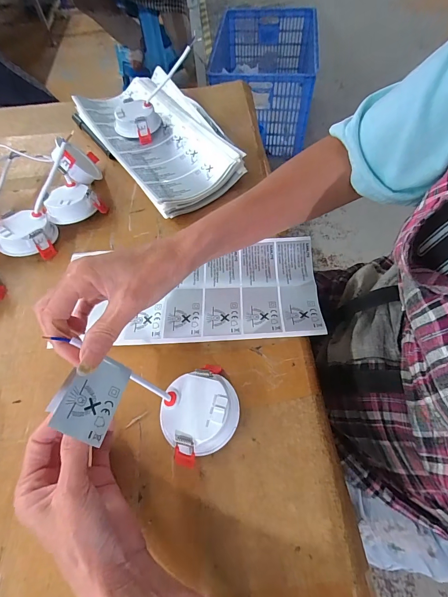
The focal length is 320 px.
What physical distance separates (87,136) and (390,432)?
60.6 centimetres

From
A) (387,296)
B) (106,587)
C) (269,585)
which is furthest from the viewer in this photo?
(387,296)

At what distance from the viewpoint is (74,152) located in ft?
1.51

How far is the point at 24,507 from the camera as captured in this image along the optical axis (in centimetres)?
22.0

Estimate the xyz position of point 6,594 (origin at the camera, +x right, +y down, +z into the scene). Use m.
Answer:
(-0.166, 0.225, 0.250)

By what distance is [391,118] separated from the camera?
265 millimetres

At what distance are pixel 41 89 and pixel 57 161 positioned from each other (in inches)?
52.31

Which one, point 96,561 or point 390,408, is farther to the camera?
point 390,408

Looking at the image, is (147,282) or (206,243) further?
(206,243)

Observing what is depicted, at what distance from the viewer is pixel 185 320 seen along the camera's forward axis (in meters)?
0.35

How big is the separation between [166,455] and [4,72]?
1492mm

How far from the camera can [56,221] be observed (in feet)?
1.37

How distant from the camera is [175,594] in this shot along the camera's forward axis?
0.698 feet

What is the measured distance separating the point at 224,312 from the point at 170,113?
356 mm

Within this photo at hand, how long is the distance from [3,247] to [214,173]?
0.934 ft

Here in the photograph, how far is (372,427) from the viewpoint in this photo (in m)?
0.33

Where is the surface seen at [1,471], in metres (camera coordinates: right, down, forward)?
(-0.199, 0.154, 0.290)

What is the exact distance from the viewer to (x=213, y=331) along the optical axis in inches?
13.33

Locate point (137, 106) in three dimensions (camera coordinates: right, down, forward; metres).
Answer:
(-0.134, -0.300, 0.489)

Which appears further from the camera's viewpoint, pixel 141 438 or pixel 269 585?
pixel 141 438

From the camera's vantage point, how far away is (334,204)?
1.146ft

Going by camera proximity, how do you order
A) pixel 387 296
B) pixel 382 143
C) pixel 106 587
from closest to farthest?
pixel 106 587 < pixel 382 143 < pixel 387 296

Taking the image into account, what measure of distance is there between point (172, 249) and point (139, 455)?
18.8 centimetres
